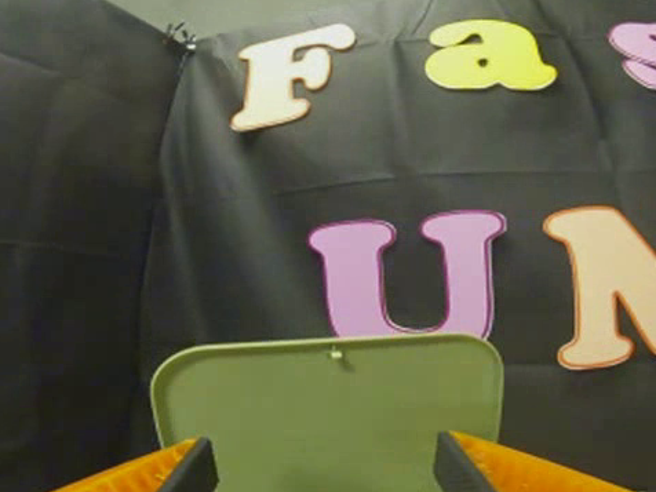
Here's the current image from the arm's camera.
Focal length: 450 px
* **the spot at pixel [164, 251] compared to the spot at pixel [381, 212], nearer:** spot at pixel [381, 212]
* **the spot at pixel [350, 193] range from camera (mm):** 739
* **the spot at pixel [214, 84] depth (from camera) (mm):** 939
